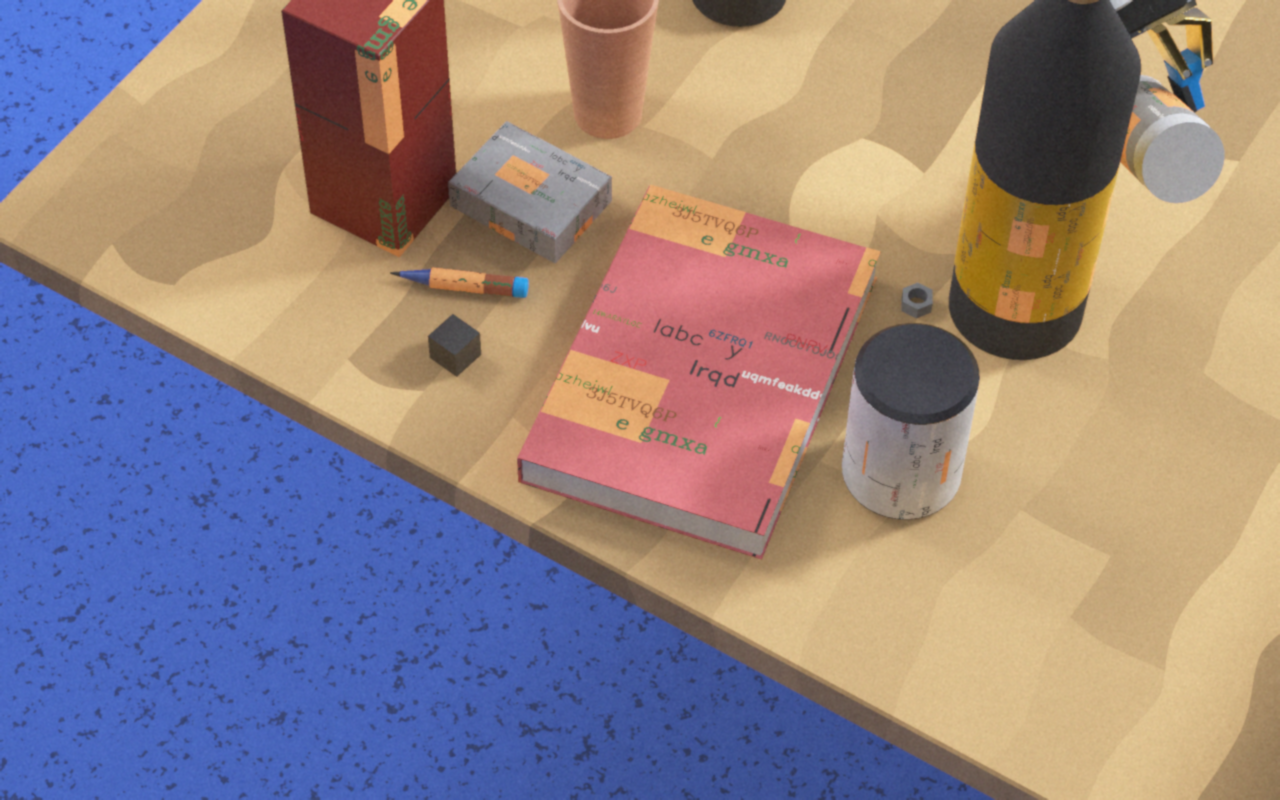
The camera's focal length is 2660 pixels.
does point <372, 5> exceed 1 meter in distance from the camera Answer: Yes
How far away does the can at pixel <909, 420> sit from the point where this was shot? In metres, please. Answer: 1.55 meters
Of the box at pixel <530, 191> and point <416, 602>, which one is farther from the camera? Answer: Point <416, 602>
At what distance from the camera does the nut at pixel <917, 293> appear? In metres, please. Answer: 1.73 meters
